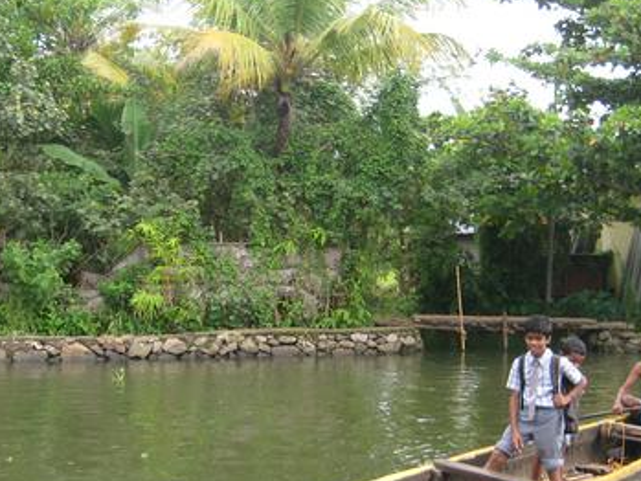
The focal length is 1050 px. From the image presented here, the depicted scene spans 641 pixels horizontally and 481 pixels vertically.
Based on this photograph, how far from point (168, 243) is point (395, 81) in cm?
607

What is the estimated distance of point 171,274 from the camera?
64.3 feet

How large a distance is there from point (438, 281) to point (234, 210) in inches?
207

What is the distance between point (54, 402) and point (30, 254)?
6532mm

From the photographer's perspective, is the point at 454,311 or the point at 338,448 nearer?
the point at 338,448

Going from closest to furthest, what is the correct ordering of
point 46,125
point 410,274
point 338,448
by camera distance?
point 338,448
point 46,125
point 410,274

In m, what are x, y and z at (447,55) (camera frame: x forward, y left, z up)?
(21.47, -2.51, 3.68)

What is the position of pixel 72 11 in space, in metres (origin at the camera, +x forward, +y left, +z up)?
(21.99, 5.20, 4.79)

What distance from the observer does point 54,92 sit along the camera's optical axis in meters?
22.0

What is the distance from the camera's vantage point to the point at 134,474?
9134 mm

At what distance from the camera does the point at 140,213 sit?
1974 centimetres

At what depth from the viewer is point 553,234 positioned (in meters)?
22.7

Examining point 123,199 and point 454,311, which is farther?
point 454,311

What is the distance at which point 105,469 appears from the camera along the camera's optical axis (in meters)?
9.35

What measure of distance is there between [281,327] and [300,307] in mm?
641

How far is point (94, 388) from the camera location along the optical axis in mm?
14866

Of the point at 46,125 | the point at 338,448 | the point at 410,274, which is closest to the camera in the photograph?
the point at 338,448

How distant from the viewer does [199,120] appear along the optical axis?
21.6m

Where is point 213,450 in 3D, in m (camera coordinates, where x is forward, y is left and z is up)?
(10.27, 1.05, -2.08)

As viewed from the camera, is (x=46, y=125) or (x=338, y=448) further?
(x=46, y=125)

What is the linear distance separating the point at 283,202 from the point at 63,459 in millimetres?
11806

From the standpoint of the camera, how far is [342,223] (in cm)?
2134

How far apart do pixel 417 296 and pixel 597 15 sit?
7.38 meters
